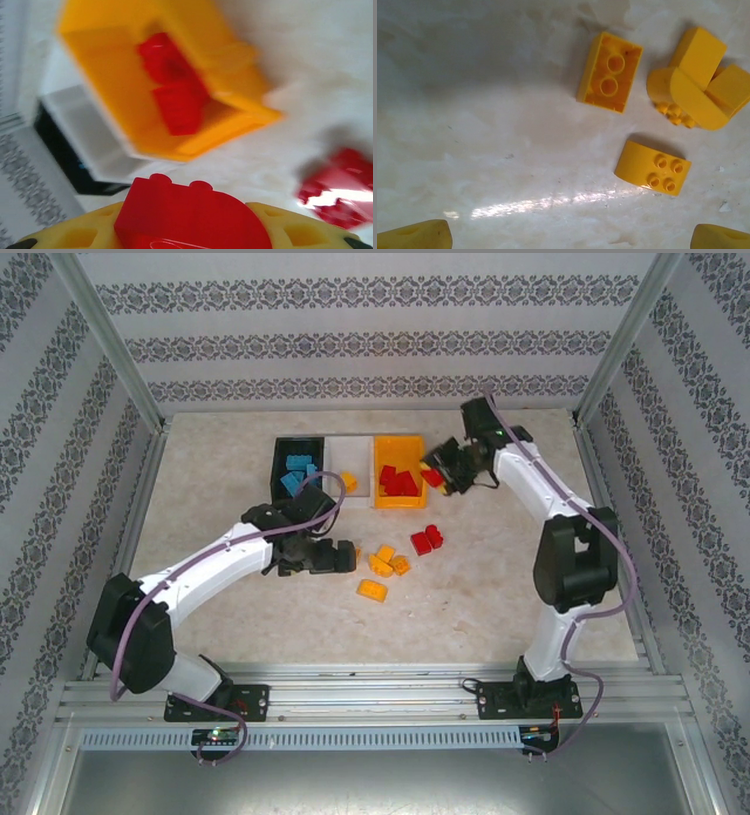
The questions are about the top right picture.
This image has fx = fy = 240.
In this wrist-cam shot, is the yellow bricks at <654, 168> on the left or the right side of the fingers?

I'd say right.

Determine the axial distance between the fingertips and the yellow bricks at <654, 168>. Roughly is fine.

96 millimeters or so.

